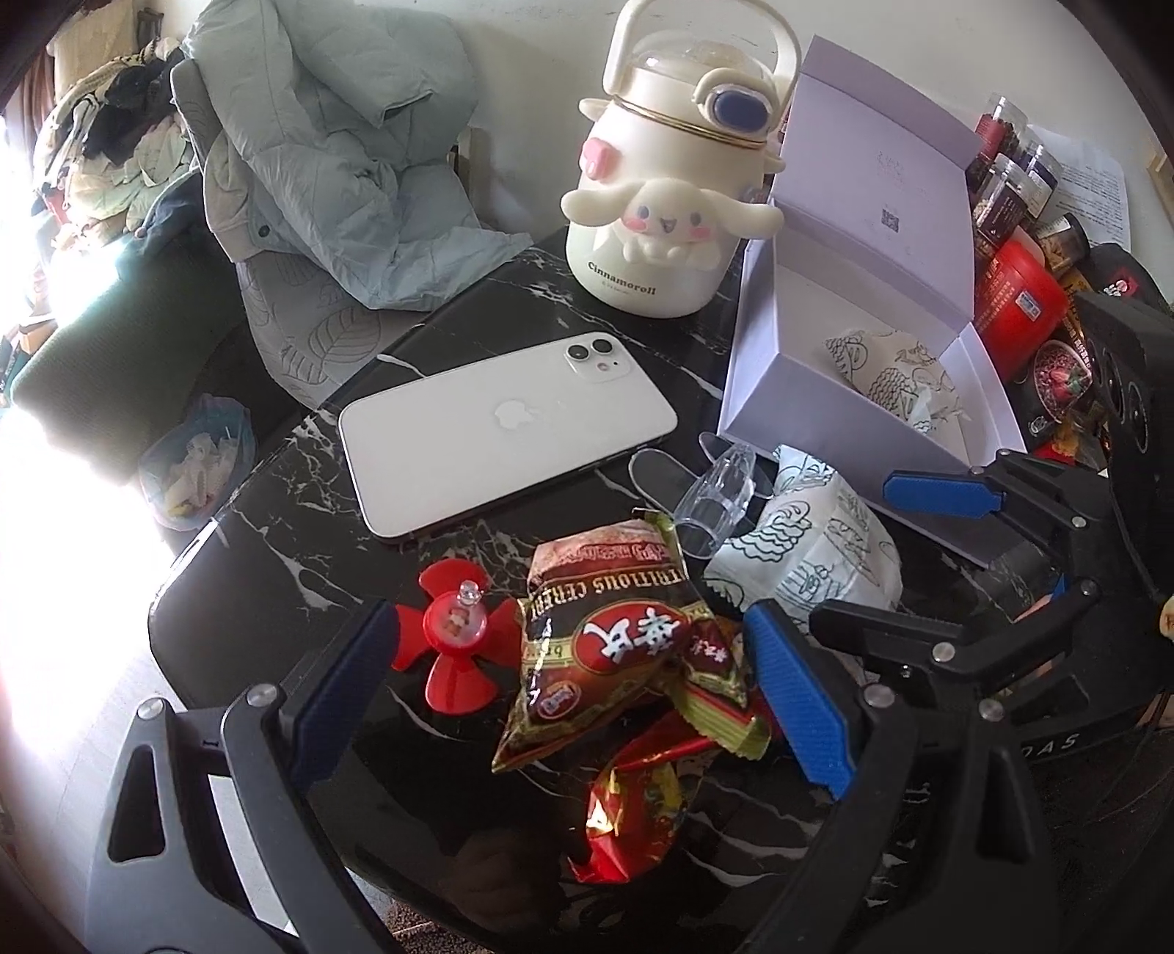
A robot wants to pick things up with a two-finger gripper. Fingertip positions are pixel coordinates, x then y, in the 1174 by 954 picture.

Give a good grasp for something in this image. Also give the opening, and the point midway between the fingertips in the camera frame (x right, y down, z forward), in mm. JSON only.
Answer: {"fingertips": [[474, 358], [556, 506]], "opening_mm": 90, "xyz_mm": [-28, -20, 200]}

